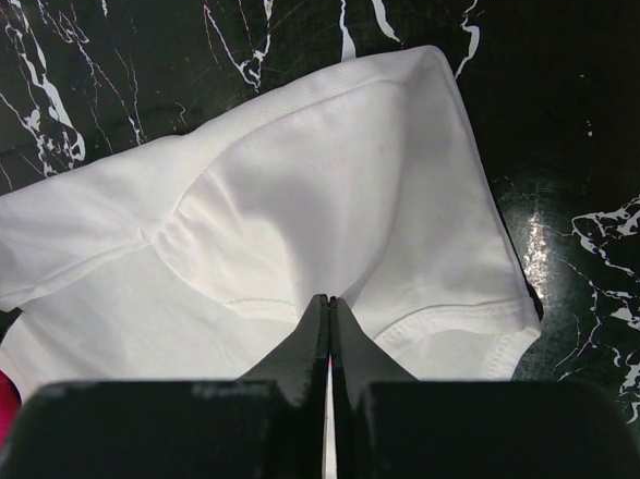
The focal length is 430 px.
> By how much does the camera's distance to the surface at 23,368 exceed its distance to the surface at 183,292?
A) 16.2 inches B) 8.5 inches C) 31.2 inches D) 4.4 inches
B
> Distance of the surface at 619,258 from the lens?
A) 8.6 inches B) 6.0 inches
B
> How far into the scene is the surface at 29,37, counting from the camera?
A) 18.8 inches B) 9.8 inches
B
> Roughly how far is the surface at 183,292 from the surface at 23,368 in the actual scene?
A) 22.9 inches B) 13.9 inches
B
